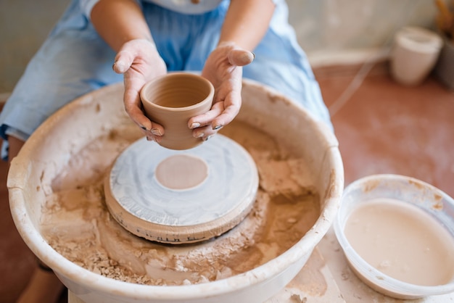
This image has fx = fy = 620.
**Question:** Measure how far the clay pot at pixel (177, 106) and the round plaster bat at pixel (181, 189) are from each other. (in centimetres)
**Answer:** About 13.6 cm.

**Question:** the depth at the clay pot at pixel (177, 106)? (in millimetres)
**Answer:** About 1005 mm.

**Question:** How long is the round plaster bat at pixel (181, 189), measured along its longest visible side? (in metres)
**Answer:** About 0.244 m.

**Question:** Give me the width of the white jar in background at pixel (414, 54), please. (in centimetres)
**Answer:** About 18.1 cm.

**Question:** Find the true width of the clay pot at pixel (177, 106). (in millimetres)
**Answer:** About 105 mm.

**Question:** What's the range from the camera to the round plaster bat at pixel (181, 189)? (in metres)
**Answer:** About 0.994 m.

